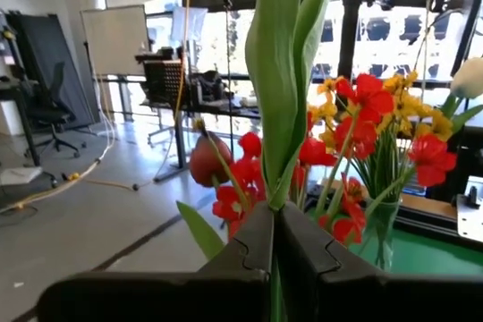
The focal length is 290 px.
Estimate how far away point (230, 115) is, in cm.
206.4
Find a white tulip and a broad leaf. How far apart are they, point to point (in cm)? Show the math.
White tulip: pixel (476, 74), depth ≈ 30.7 cm
Broad leaf: pixel (462, 117), depth ≈ 33.0 cm
Gap across the image ≈ 4.2 cm
Depth gap = 33.0 − 30.7 = 2.3 cm
Total distance = √(gap across the image² + depth gap²) = √(4.2² + 2.3²) = 4.8 cm
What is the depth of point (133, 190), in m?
2.684
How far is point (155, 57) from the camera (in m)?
2.206
